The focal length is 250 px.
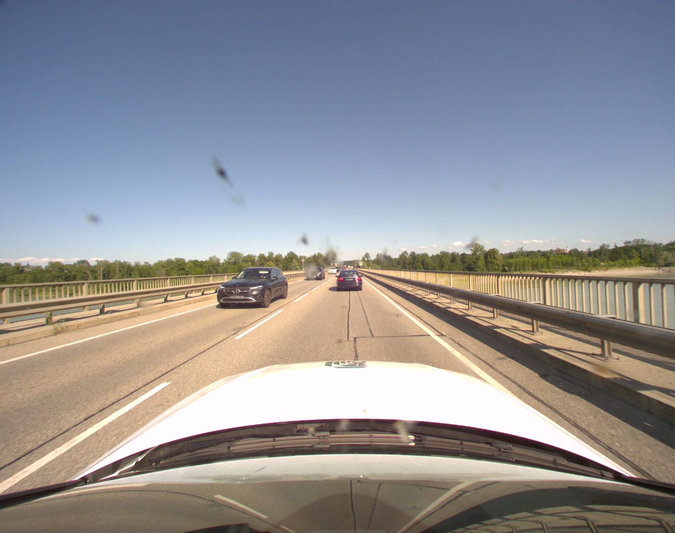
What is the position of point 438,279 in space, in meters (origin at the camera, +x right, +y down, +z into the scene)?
(5.10, 0.76, 13.33)

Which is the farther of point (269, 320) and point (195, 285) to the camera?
point (195, 285)

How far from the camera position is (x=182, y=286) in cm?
1093

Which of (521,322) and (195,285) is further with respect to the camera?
(195,285)

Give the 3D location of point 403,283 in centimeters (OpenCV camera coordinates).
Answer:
(408, 122, 1688)

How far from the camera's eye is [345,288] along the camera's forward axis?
1550cm

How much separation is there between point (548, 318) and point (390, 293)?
10420mm

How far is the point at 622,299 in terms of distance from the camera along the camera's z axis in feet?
14.4

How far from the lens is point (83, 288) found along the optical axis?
8.23 m

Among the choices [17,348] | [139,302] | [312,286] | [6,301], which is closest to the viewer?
[17,348]

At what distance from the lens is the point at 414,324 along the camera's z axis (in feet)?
21.7

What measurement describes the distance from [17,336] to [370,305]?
945 cm

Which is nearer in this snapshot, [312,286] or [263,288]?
[263,288]

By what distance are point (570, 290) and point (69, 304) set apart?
39.8ft

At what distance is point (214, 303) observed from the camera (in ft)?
36.2

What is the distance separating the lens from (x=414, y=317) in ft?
24.8

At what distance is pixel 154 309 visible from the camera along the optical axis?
9.02 m

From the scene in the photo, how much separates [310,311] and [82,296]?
20.8 ft

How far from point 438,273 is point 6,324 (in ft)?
49.9

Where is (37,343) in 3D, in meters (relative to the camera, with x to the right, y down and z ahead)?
(-6.28, 1.59, 5.20)

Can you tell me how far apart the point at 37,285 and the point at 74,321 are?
1.73m

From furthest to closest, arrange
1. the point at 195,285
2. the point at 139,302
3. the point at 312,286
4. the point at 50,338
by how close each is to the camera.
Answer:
the point at 312,286
the point at 195,285
the point at 139,302
the point at 50,338

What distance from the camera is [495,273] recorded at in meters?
8.09
